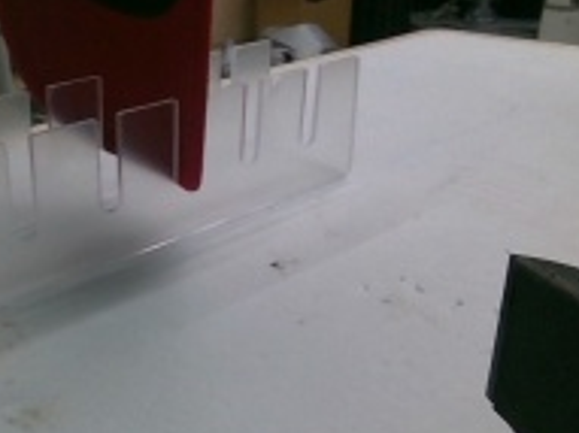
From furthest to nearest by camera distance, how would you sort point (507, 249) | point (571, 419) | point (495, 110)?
1. point (495, 110)
2. point (507, 249)
3. point (571, 419)

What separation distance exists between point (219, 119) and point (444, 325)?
131mm

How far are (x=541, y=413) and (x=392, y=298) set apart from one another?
183mm

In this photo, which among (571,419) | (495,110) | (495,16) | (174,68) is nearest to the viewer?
(571,419)

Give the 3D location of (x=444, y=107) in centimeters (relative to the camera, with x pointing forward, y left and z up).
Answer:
(52.5, -11.1, 8.1)

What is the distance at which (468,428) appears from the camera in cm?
21.1

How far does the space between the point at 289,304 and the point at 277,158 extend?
9.3cm

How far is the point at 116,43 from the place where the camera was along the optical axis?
0.872 feet

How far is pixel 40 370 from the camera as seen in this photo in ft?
0.73

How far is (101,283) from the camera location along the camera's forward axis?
0.28m

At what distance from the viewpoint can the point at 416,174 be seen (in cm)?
40.2

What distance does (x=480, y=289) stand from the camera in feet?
0.95

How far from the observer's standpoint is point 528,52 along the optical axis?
694 mm

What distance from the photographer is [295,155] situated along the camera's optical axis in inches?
13.68

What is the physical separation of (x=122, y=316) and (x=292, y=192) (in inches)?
5.18

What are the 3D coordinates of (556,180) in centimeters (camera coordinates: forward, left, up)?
(39.2, -14.2, 1.9)

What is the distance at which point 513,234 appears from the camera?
1.090 ft

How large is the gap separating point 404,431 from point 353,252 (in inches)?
4.63

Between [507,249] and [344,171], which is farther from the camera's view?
[344,171]

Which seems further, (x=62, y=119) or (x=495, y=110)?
(x=495, y=110)

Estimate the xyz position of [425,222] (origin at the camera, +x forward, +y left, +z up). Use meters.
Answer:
(0.343, -0.065, -0.004)

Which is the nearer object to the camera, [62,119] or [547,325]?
[547,325]

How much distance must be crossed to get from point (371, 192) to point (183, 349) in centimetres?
17.1
